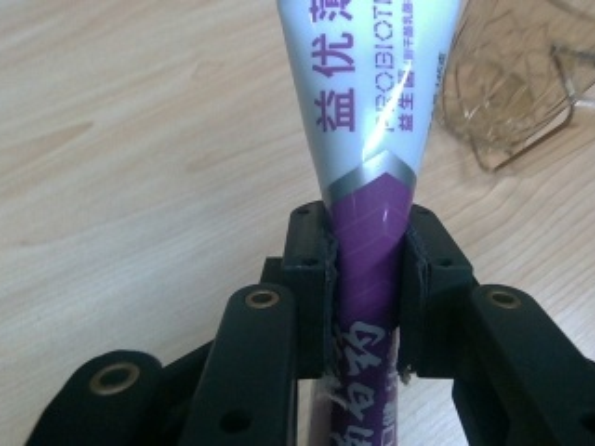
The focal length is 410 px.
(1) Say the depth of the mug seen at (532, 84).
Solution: About 6.8 inches.
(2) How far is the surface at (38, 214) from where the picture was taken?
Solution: About 8.6 inches from the camera.
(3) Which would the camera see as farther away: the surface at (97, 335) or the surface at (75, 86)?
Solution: The surface at (75, 86) is the farther one.
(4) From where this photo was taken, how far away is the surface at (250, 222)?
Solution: Close to 8.6 inches.
